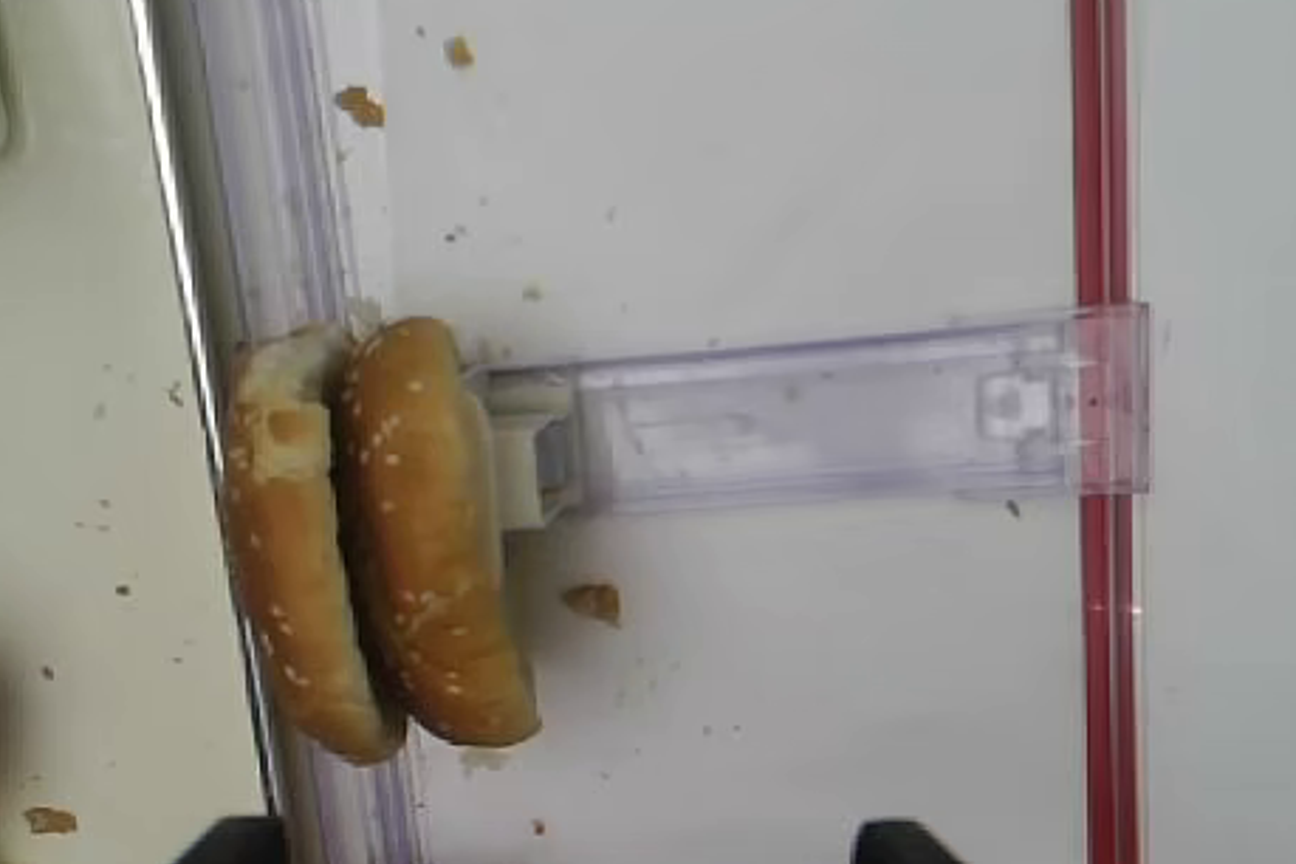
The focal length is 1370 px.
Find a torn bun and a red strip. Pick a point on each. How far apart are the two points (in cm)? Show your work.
Torn bun: pixel (413, 475), depth ≈ 23.2 cm
Red strip: pixel (1116, 780), depth ≈ 30.2 cm
Offset across the image ≈ 15.8 cm
Depth offset = 30.2 - 23.2 = 7.0 cm
Straight-line distance = sqrt(offset across the image^2 + depth offset^2) = sqrt(15.8^2 + 7.0^2) = 17.3 cm
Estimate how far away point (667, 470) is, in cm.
30.2
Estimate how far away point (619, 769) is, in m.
0.321
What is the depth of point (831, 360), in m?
0.291
